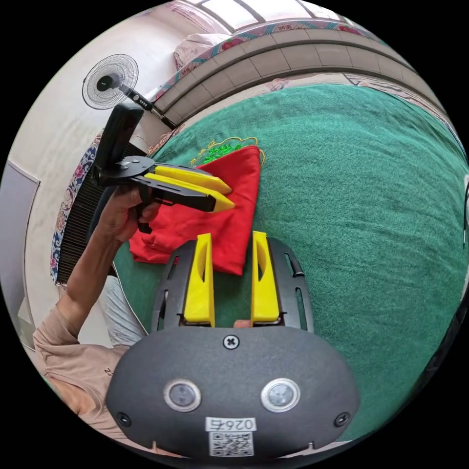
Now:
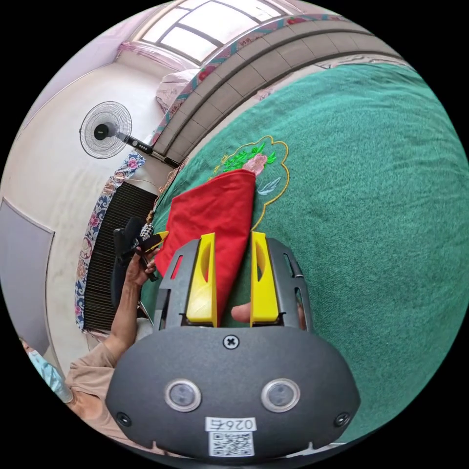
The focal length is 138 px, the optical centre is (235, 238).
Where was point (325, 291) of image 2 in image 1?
[241, 297]
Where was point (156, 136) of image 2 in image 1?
[160, 93]
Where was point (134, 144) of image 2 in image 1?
[135, 99]
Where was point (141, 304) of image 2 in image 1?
[113, 263]
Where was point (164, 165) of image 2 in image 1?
[161, 123]
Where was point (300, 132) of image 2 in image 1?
[282, 147]
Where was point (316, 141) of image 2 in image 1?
[290, 165]
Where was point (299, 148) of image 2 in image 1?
[272, 165]
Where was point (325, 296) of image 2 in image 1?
[239, 301]
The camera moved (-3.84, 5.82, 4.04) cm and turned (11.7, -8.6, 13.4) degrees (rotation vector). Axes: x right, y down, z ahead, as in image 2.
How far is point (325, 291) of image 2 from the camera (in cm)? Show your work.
In image 1: (241, 297)
Lens distortion: too large to triangulate
Estimated depth ≈ 12.5 cm
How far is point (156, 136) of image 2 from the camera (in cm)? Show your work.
In image 1: (160, 93)
Lens distortion: too large to triangulate
Estimated depth ≈ 115.2 cm
